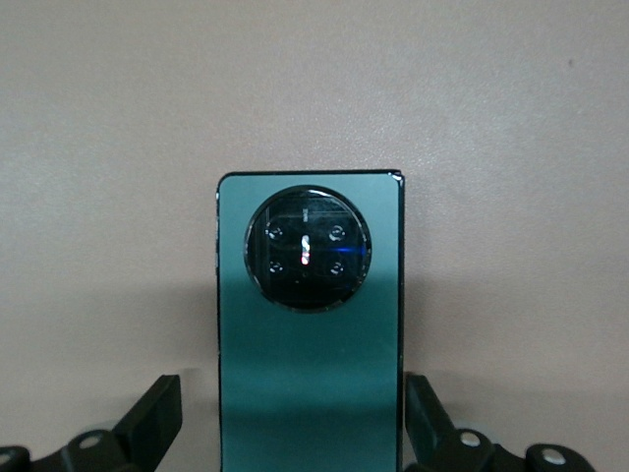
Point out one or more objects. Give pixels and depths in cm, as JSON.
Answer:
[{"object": "dark green phone", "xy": [310, 325], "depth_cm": 14.0}]

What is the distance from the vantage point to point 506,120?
0.472ft

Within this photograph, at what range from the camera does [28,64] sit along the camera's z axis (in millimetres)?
160

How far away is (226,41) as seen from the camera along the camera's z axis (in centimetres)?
15.2

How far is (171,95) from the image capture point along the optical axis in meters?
0.155

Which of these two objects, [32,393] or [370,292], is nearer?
[370,292]

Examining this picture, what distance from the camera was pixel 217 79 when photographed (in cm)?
15.3

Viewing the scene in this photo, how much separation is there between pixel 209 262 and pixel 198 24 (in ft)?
0.317

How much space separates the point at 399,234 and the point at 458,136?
46 millimetres

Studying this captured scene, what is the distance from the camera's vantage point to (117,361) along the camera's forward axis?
0.523ft

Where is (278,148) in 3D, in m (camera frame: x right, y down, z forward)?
(-0.016, -0.036, 0.152)

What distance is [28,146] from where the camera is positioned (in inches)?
6.32

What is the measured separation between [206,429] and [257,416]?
30mm

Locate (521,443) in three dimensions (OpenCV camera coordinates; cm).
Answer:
(7.9, 7.9, 14.6)

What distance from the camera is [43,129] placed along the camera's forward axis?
160 millimetres

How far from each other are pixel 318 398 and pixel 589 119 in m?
0.145

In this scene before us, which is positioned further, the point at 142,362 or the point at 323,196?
the point at 142,362
